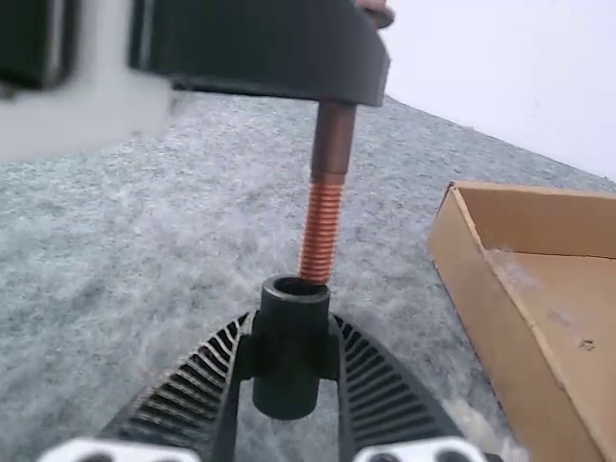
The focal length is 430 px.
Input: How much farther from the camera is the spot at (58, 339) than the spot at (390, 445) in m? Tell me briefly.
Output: Roughly 0.085 m.
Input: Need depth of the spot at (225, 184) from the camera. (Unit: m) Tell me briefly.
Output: That's 0.266 m.
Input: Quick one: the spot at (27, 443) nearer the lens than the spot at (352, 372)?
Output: nope
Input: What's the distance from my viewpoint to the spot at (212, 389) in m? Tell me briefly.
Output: It's 0.091 m away.
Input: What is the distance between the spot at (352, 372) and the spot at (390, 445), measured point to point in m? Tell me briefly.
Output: Straight line: 0.022 m.
